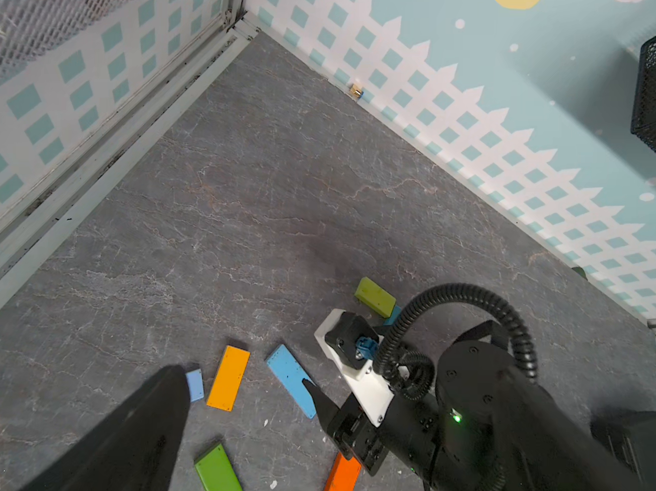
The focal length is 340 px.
Query: In the wrist cam, what up/down offset separates the end effector's pointing axis from the long orange block seen at <341, 474>?
Result: down: 372 mm
Query: How far apart sideways are the gripper tips and the blue block seen at <281, 361>, and in what direction?
Result: left: 70 mm
Query: How far should the hand move laterally to line up with the long orange block seen at <341, 474>?
Result: right: 5 mm
Query: what's the forward distance to the long orange block seen at <341, 474> from the fingertips along the approach axis
Result: 157 mm
Query: Is the yellow block seen at <231, 370> located at the right of the gripper, in this picture?
Result: no
Query: How much approach distance remains between the fingertips and the yellow block seen at <231, 370>?
Result: 202 mm
